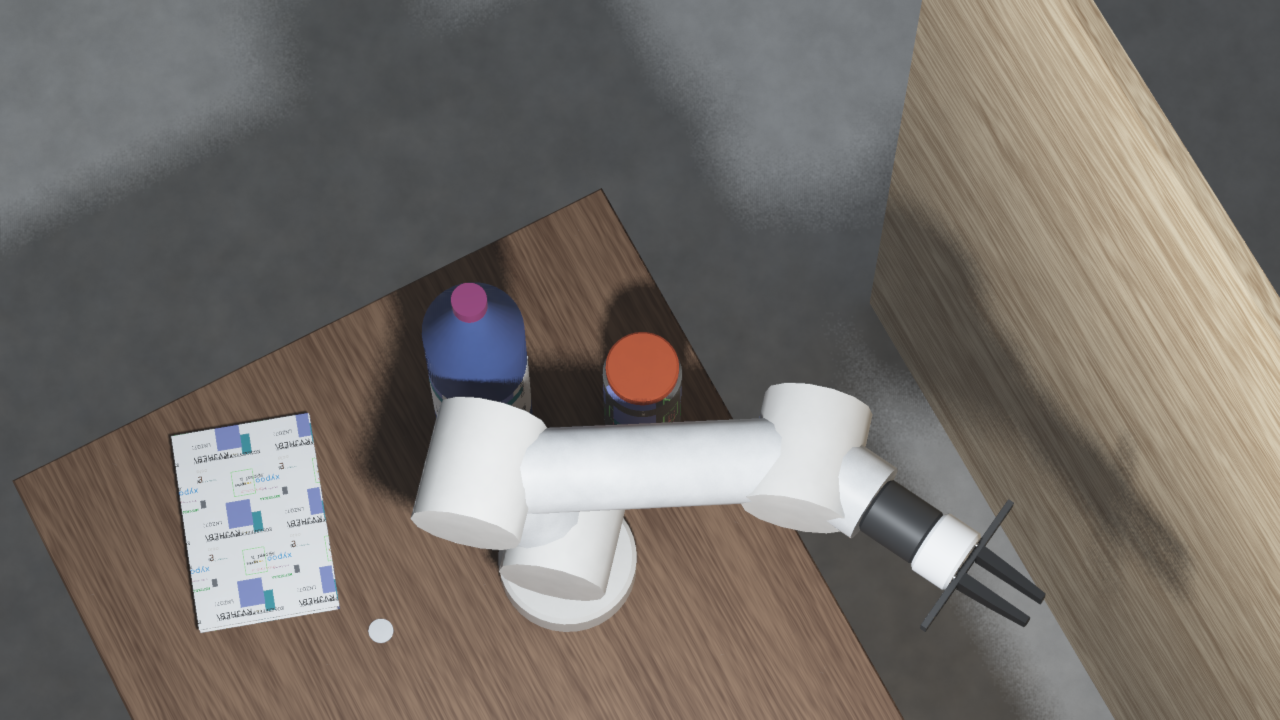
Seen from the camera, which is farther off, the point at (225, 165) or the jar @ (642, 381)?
The point at (225, 165) is further away.
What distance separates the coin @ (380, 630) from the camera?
The camera is 3.28 m from the coin @ (380, 630).
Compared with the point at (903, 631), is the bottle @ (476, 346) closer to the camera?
Yep.
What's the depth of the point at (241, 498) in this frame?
About 3.31 m from the camera.
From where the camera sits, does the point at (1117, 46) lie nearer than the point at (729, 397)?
Yep.
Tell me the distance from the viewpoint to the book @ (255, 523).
Looks like 3.30 m.
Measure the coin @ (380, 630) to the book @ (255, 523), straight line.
Roughly 0.15 m.
